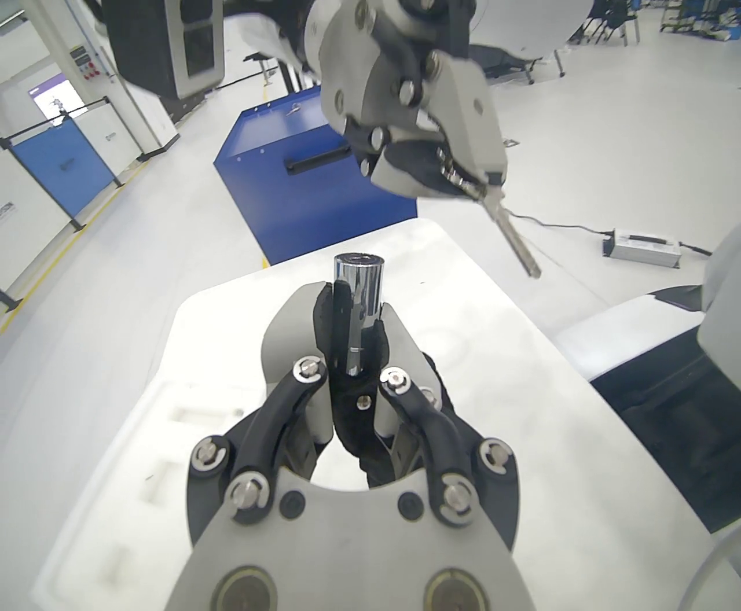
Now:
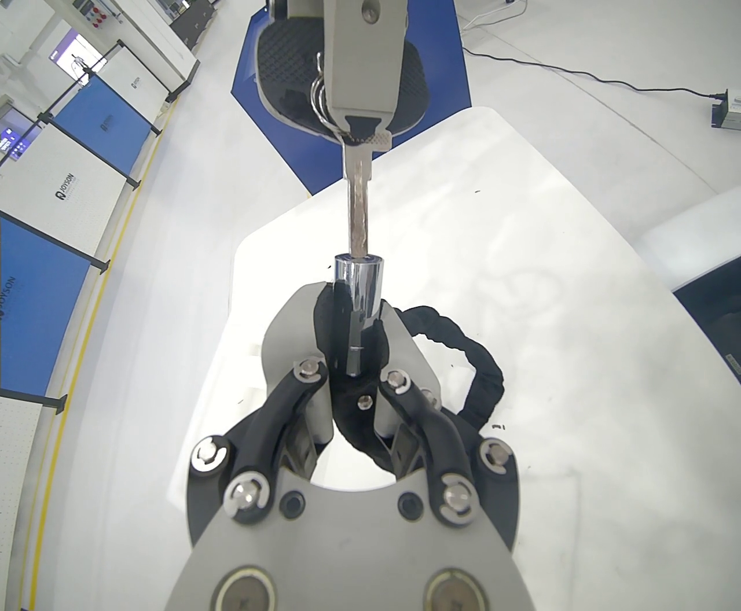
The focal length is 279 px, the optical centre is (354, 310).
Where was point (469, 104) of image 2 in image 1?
[416, 215]
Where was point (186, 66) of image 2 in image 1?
[165, 135]
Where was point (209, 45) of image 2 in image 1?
[192, 125]
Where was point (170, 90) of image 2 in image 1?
[144, 151]
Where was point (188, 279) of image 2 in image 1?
[109, 333]
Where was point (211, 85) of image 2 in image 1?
[186, 157]
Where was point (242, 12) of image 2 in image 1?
[232, 107]
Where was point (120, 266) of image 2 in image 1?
[32, 307]
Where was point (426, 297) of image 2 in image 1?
hidden
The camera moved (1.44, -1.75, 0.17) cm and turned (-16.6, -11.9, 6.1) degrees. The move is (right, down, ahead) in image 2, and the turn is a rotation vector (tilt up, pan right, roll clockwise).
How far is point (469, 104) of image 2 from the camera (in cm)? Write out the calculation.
Same point in image 1: (416, 215)
Lens distortion: too large to triangulate
Depth ≈ 56.1 cm
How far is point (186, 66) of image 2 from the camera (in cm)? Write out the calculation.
Same point in image 1: (165, 135)
Lens distortion: too large to triangulate
Depth ≈ 458.3 cm
